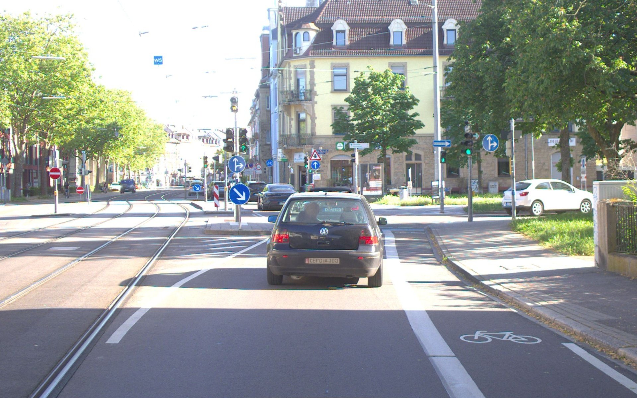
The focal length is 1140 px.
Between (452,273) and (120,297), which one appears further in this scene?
(452,273)

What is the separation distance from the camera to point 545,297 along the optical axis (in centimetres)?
1474

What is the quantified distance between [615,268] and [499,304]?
11.7 feet

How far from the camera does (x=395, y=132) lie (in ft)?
252

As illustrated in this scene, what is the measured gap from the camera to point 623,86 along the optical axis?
24336 millimetres

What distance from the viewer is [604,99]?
1065 inches

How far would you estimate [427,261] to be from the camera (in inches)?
869

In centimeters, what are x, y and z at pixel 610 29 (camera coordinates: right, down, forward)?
(662, -369, 2559)

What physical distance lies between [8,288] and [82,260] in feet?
18.7

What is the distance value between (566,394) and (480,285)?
9503 mm

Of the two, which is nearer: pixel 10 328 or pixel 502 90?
pixel 10 328

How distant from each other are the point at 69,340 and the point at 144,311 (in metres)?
2.21

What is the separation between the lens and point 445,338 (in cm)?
1133

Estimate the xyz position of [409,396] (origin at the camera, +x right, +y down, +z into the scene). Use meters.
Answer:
(0.68, 1.46, 8.28)

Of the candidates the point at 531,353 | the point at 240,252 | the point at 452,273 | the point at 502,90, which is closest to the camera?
the point at 531,353

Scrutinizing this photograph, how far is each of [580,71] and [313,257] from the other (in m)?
10.9

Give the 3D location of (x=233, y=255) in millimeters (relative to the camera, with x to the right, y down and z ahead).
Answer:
(-1671, 1218, 22979)

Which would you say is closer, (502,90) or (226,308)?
(226,308)

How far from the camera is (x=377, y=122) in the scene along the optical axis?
79.2 meters

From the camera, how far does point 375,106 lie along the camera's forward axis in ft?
256

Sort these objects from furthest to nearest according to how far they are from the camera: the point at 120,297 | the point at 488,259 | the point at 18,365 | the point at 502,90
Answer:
the point at 502,90, the point at 488,259, the point at 120,297, the point at 18,365

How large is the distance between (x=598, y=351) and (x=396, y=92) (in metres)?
67.5

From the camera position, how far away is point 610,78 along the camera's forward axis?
2400 centimetres
